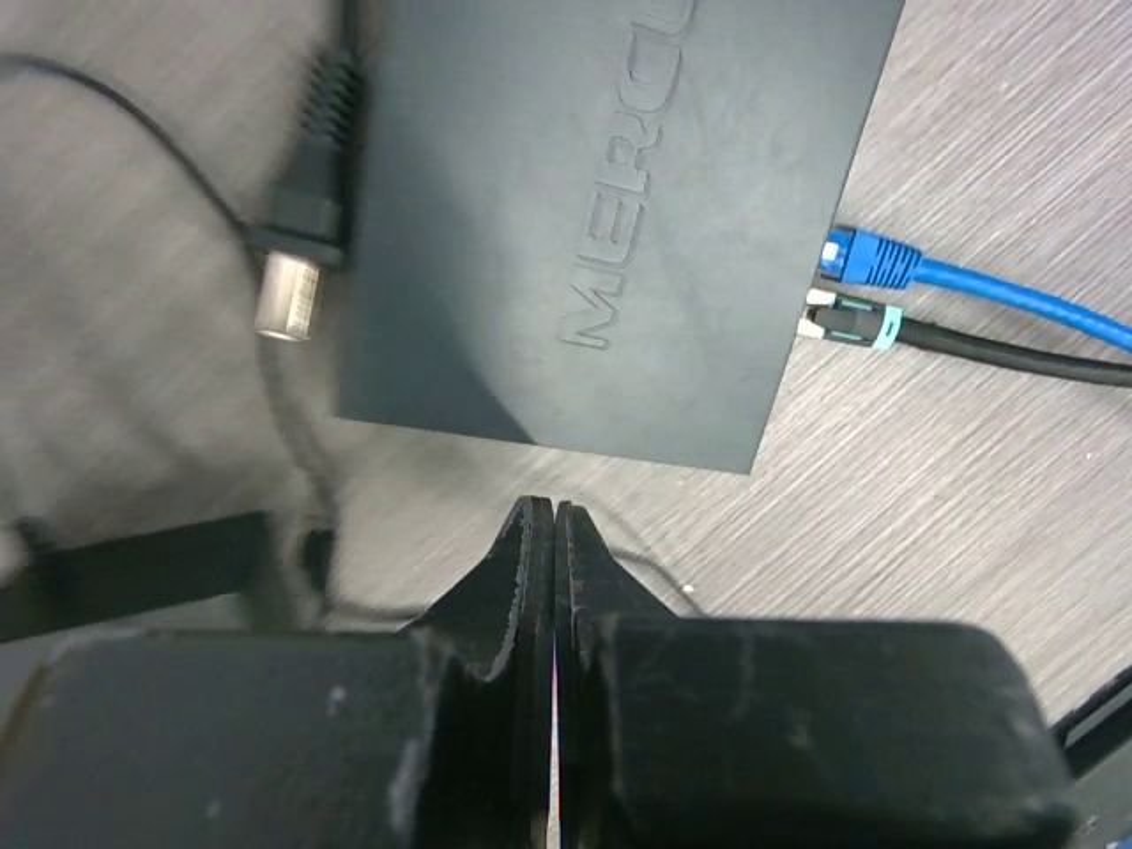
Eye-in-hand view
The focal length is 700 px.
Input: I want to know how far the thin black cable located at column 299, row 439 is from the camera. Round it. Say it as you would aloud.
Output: seventeen centimetres
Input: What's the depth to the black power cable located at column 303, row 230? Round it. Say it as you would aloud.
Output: thirteen centimetres
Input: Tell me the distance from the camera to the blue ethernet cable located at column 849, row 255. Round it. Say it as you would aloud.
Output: seventeen centimetres
